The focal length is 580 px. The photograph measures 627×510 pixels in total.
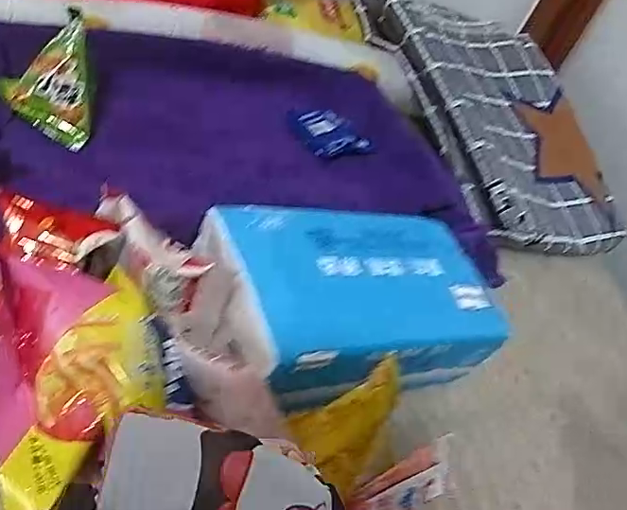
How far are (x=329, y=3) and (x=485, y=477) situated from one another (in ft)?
1.649

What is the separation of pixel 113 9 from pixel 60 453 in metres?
0.338

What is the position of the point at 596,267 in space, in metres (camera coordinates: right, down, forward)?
(0.311, 0.002, 0.585)

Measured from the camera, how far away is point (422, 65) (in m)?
0.521

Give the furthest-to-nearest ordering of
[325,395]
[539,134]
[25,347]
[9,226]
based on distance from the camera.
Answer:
[539,134] → [325,395] → [9,226] → [25,347]

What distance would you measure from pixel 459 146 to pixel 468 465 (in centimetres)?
29.3

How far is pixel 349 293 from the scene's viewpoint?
260mm

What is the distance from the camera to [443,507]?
27.7 centimetres

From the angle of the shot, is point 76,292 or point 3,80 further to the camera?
point 3,80

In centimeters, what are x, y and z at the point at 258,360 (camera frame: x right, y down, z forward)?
(-2.2, 4.2, 23.0)

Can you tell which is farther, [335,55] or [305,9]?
[305,9]

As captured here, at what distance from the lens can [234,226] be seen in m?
0.260

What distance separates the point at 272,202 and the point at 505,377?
0.636ft

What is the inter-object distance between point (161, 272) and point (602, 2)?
775mm

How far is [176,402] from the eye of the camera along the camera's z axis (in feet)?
0.668

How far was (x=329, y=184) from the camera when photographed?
1.370 ft

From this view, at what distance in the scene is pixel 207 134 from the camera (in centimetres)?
40.1

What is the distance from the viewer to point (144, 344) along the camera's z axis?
0.644 ft

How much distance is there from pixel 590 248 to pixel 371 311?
41.6 centimetres

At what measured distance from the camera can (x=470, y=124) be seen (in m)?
0.489

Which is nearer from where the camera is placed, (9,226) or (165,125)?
(9,226)

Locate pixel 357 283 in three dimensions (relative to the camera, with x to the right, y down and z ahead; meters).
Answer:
(0.020, 0.013, 0.267)

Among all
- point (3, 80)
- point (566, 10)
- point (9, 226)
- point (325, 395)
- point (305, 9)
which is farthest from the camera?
point (566, 10)
